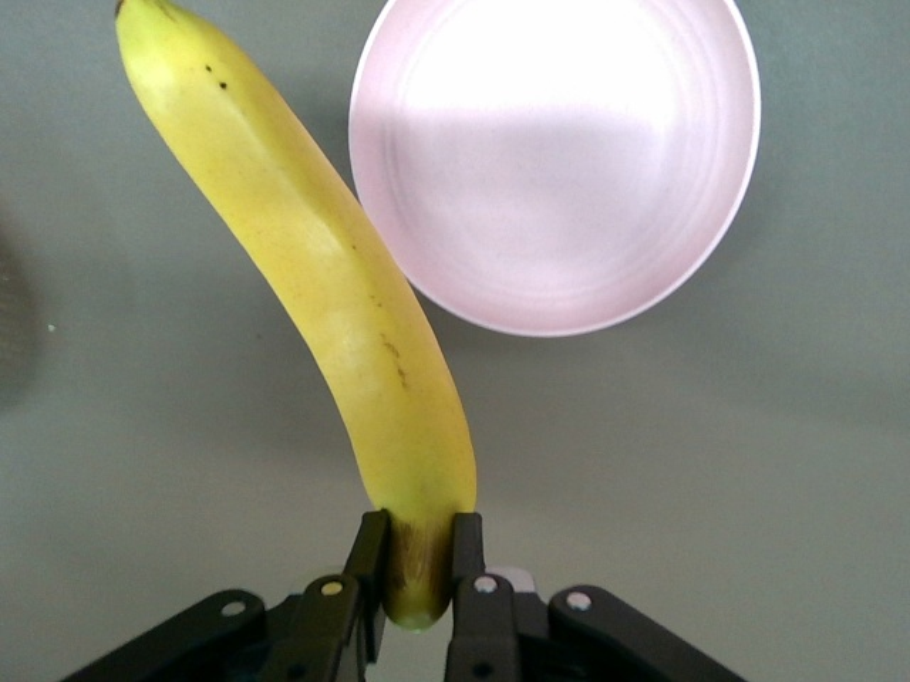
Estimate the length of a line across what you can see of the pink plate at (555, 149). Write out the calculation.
Real size ~ 19.7 cm
Edges: (353, 168), (751, 168)
Size in pixels = 751 - 353 = 398 px
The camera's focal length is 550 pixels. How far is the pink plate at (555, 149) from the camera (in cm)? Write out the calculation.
Depth = focal length * real size / size in pixels = 550 * 19.7 / 398 = 27.2 cm
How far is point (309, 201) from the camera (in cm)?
12.1
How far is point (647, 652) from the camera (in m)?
0.09
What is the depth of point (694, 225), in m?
0.27
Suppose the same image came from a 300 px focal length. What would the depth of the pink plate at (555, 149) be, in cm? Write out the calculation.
Depth = focal length * real size / size in pixels = 300 * 19.7 / 398 = 14.8 cm
